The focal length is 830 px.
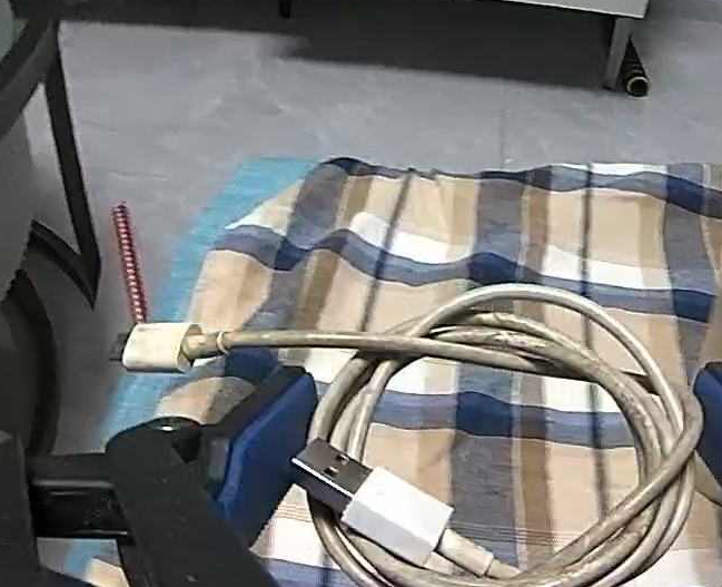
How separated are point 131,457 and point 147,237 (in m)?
1.003

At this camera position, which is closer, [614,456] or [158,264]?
[614,456]

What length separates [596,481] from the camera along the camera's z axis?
344mm

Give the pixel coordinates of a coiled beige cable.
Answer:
(510, 433)

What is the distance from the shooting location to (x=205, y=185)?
1.155 meters

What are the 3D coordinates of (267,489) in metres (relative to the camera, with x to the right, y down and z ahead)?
(-0.015, 0.030, 0.123)

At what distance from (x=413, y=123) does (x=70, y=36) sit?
2.288 feet

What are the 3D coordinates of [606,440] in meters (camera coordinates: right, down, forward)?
(0.109, 0.068, 0.361)

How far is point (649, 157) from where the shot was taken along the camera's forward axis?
1.247 metres

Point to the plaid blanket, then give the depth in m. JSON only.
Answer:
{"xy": [510, 234], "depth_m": 0.454}

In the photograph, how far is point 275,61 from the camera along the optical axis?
140.7 centimetres

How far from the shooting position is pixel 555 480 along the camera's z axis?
1.132 ft

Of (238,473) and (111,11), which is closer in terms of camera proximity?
(238,473)

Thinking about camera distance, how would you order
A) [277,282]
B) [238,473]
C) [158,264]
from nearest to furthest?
1. [238,473]
2. [277,282]
3. [158,264]

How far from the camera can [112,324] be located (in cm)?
93.0

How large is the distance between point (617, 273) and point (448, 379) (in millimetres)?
131

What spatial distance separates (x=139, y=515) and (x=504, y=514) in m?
0.266

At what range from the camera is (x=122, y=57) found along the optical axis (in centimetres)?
140.8

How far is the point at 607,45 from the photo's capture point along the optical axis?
1.482 m
